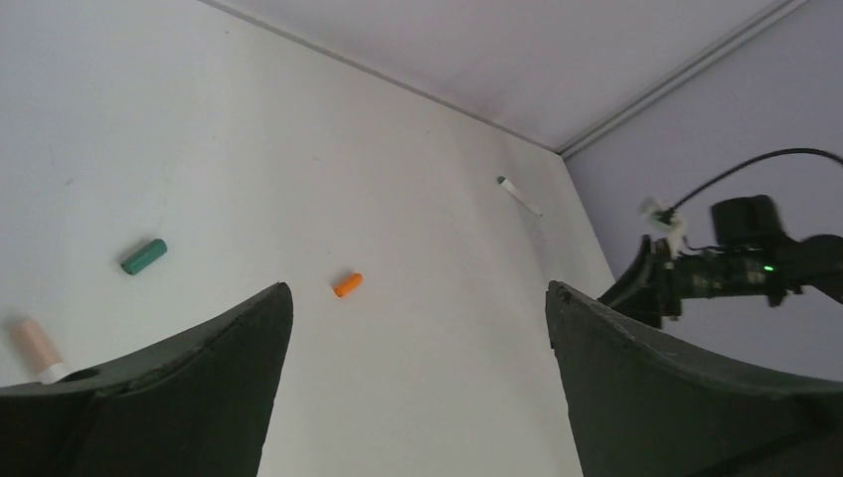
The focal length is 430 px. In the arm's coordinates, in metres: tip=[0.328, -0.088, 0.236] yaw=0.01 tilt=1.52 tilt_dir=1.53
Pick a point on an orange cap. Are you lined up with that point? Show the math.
Orange cap: pixel (347, 285)
Where the gripper would land if it went straight down: (211, 416)
Error right in the picture ≈ 0.090 m
Error up in the picture ≈ 0.131 m
Picture right, in the arm's axes = (cos(yaw), sin(yaw)) = (cos(0.01), sin(0.01)) = (1.000, 0.010)
Picture up, in the arm's axes = (-sin(yaw), cos(yaw)) = (-0.010, 1.000)
Move = error right * picture right + error up * picture up = 0.090 * (1.000, 0.010) + 0.131 * (-0.010, 1.000) = (0.089, 0.132) m
Goal = tip + move = (0.328, -0.088) + (0.089, 0.132) = (0.417, 0.044) m
Distance to move = sqrt(0.089^2 + 0.132^2) = 0.159 m
Lined up (within 0.02 m)? 0.159 >= 0.02, so no
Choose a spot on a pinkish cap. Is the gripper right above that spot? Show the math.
Pinkish cap: pixel (35, 343)
Where the gripper would land if it went straight down: (211, 416)
Error right in the picture ≈ -0.109 m
Error up in the picture ≈ 0.024 m
Picture right, in the arm's axes = (cos(yaw), sin(yaw)) = (cos(0.01), sin(0.01)) = (1.000, 0.010)
Picture up, in the arm's axes = (-sin(yaw), cos(yaw)) = (-0.010, 1.000)
Move = error right * picture right + error up * picture up = -0.109 * (1.000, 0.010) + 0.024 * (-0.010, 1.000) = (-0.109, 0.023) m
Goal = tip + move = (0.328, -0.088) + (-0.109, 0.023) = (0.219, -0.065) m
Distance to move = sqrt((-0.109)^2 + 0.023^2) = 0.111 m
Lined up (within 0.02 m)? 0.111 >= 0.02, so no
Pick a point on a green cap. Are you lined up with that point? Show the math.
Green cap: pixel (144, 256)
Where the gripper would land if it went straight down: (211, 416)
Error right in the picture ≈ -0.075 m
Error up in the picture ≈ 0.095 m
Picture right, in the arm's axes = (cos(yaw), sin(yaw)) = (cos(0.01), sin(0.01)) = (1.000, 0.010)
Picture up, in the arm's axes = (-sin(yaw), cos(yaw)) = (-0.010, 1.000)
Move = error right * picture right + error up * picture up = -0.075 * (1.000, 0.010) + 0.095 * (-0.010, 1.000) = (-0.076, 0.094) m
Goal = tip + move = (0.328, -0.088) + (-0.076, 0.094) = (0.252, 0.006) m
Distance to move = sqrt((-0.076)^2 + 0.094^2) = 0.121 m
Lined up (within 0.02 m)? 0.121 >= 0.02, so no
